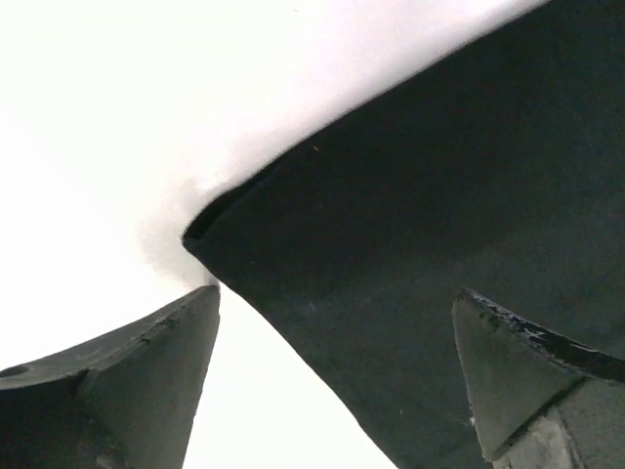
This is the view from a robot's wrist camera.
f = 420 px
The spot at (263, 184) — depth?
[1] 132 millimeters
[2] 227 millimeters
[1] 132 millimeters
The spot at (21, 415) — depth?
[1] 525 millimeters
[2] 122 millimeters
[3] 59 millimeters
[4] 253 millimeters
[3] 59 millimeters
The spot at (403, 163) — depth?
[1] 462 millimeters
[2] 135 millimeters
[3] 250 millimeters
[2] 135 millimeters
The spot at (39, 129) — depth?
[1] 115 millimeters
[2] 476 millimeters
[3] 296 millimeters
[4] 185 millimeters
[1] 115 millimeters
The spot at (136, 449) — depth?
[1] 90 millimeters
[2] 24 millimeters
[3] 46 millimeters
[1] 90 millimeters
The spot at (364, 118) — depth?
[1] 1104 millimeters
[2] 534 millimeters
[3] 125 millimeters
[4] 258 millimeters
[3] 125 millimeters
